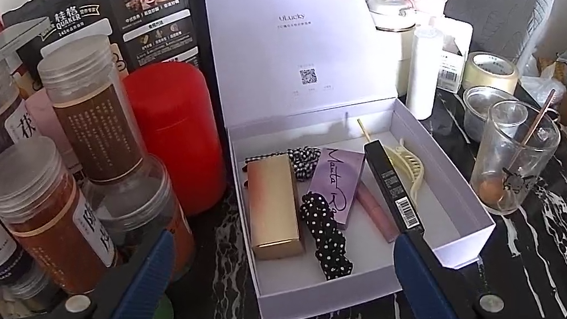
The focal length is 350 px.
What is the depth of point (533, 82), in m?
1.520
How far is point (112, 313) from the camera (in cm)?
6.9
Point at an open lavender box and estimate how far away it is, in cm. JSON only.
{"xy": [328, 302], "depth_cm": 27.0}
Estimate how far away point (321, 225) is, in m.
0.317
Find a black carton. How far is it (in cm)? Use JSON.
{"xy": [394, 185], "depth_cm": 33.9}
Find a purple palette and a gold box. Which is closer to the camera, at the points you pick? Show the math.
Purple palette: pixel (337, 179), depth ~ 36.9 cm
Gold box: pixel (274, 208), depth ~ 32.2 cm
Comparison: 32.2 < 36.9
Closer to the camera: gold box
